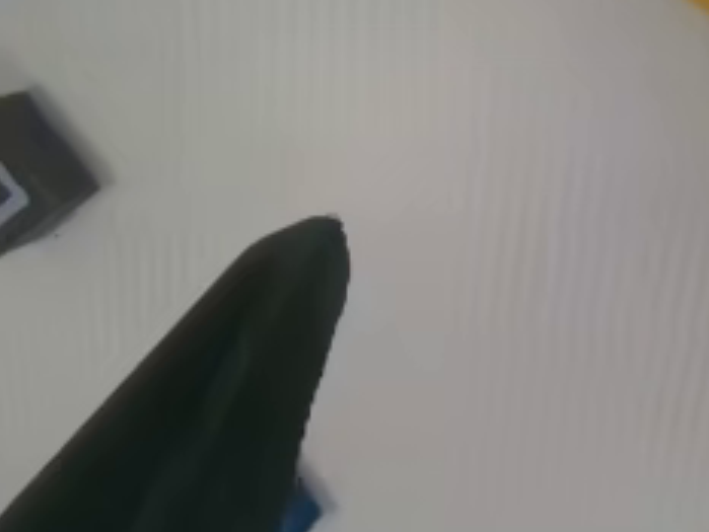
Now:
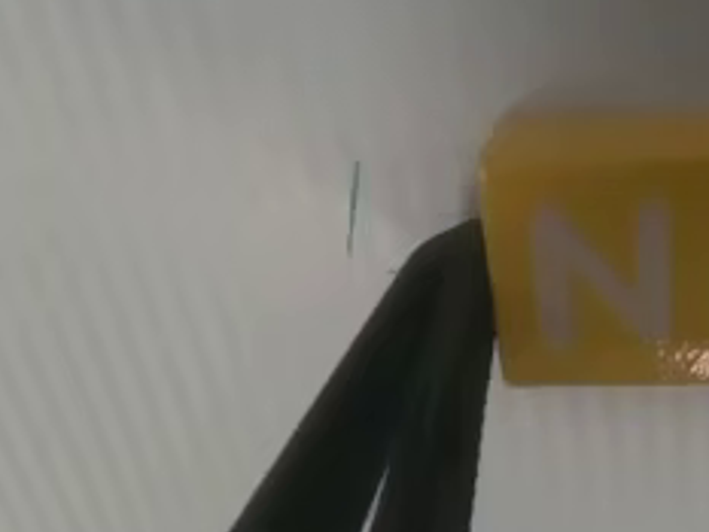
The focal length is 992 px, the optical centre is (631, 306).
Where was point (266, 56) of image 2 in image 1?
out of view
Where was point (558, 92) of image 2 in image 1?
out of view
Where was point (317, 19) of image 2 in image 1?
out of view
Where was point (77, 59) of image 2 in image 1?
out of view
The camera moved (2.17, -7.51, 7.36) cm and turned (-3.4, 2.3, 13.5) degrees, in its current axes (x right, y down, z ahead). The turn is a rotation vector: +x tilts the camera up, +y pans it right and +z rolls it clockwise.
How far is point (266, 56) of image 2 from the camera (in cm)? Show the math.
In image 1: out of view, so can't triangulate
Depth by eye ≈ 11.4 cm
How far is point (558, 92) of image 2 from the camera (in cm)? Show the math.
In image 1: out of view, so can't triangulate
Depth by eye ≈ 11.5 cm
